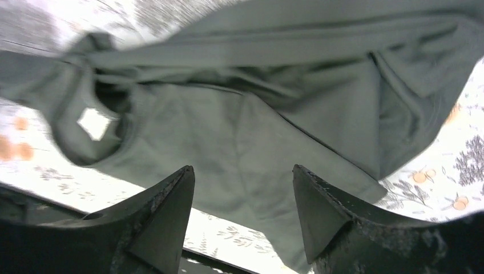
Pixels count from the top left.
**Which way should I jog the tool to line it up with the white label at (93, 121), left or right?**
Left for the white label at (93, 121).

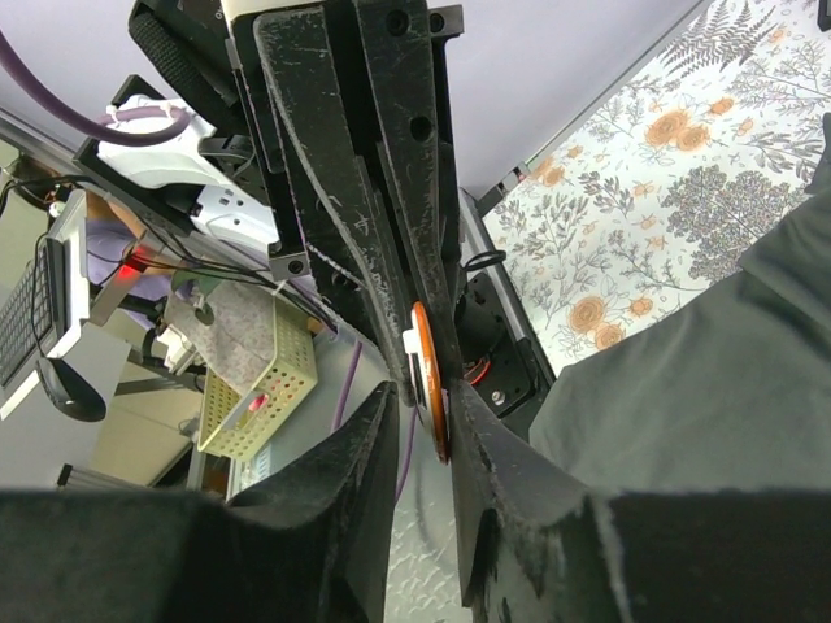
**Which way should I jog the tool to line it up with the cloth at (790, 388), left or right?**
Right for the cloth at (790, 388).

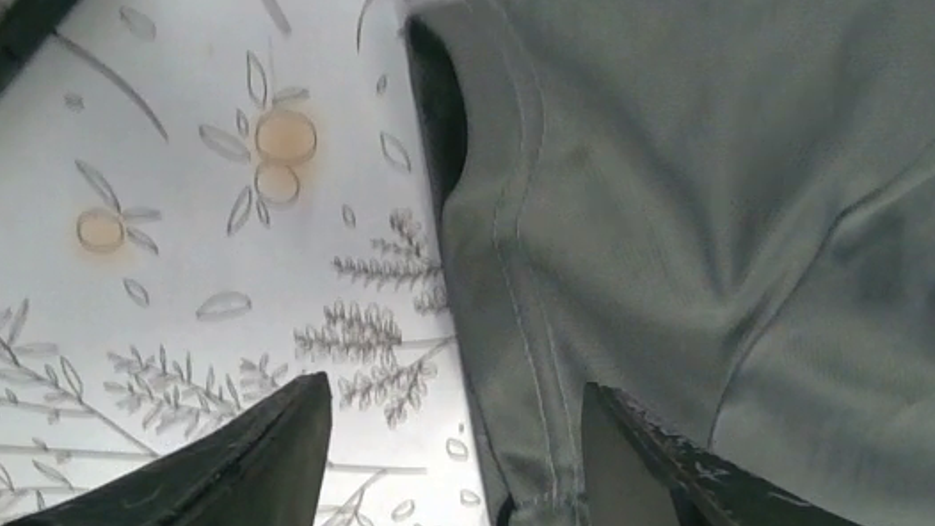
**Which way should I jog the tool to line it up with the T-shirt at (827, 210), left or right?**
Right for the T-shirt at (827, 210).

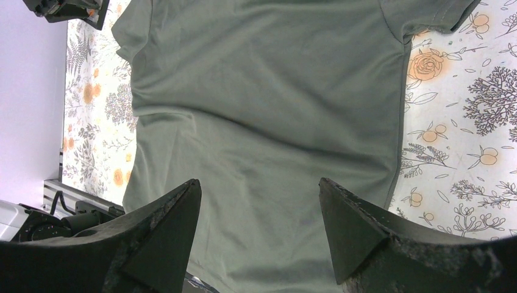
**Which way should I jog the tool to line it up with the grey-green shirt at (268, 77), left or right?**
Right for the grey-green shirt at (268, 77).

